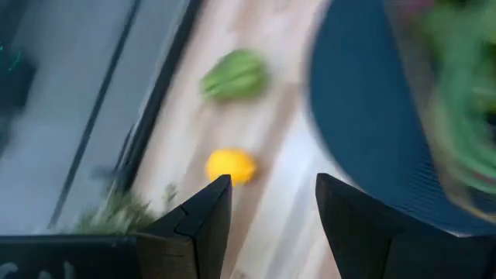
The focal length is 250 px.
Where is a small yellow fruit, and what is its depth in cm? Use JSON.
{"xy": [231, 162], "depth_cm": 32.7}
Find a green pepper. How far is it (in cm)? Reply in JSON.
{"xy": [236, 78], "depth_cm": 33.0}
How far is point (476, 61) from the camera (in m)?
0.232
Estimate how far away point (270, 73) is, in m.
0.371
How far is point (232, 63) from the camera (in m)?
0.332
